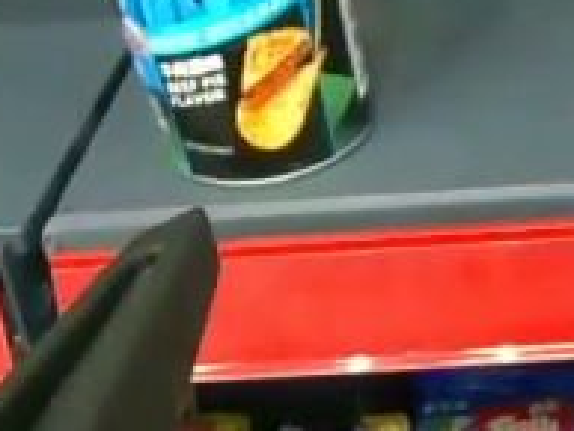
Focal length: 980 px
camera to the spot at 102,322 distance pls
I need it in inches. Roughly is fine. 4 inches
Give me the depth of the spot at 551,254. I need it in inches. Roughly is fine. 10 inches
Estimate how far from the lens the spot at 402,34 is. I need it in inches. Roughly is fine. 14 inches
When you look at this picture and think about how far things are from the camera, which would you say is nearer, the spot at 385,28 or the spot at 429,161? the spot at 429,161
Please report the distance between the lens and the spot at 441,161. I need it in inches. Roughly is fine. 11 inches
